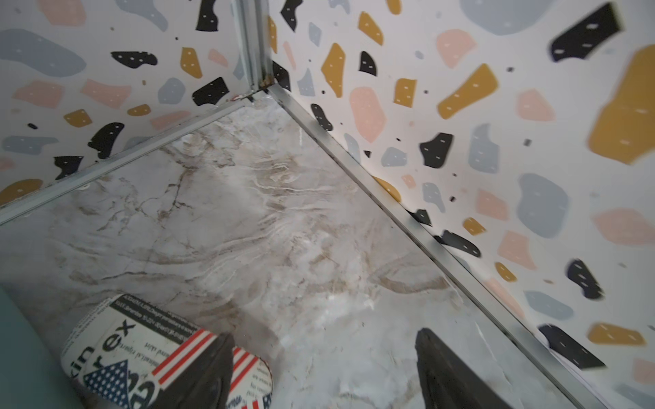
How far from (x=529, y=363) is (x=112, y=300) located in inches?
15.88

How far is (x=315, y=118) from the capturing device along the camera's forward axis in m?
0.348

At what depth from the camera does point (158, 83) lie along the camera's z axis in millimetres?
303

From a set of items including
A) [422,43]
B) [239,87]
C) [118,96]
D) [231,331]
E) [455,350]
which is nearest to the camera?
[422,43]

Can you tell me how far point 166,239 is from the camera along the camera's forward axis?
238 mm

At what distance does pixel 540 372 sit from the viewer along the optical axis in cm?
24.1

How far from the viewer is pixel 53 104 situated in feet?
0.817

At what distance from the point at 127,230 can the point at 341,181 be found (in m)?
0.243

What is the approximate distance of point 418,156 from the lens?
0.256 meters

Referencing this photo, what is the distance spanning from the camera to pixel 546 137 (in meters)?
0.167

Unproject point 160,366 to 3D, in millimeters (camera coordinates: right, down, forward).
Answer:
(-120, 106, 169)

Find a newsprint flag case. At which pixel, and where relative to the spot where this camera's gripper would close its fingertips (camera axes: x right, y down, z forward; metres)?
[142, 350], offset (-0.136, 0.046, 0.076)

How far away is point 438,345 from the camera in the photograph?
0.265 feet

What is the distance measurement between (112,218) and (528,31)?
1.248 ft

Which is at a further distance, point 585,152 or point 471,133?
point 471,133

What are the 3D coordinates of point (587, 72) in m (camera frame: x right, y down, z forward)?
(0.156, -0.078, 0.136)

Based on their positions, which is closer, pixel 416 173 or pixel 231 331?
pixel 231 331

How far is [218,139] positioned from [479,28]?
0.285 metres
